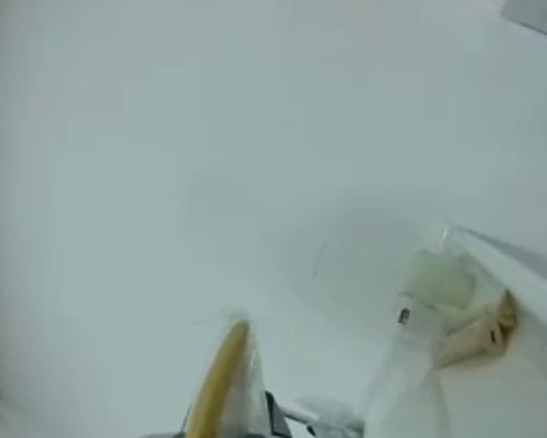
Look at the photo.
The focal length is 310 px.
**Question:** Figure out the depth difference between the point at (50, 280) and the closer point at (393, 309)
Give it in mm.
**Answer:** 316 mm

**Question:** Which one is less deep in the scene, the point at (408, 167) or the point at (140, 190)?
**Answer:** The point at (408, 167)

**Question:** Is the distance from the camera to the point at (478, 105) smaller than the distance from the camera to the point at (467, 406)?
**Answer:** No

**Question:** What depth does the camera see the point at (149, 365) at in mm?
**Answer:** 832 mm

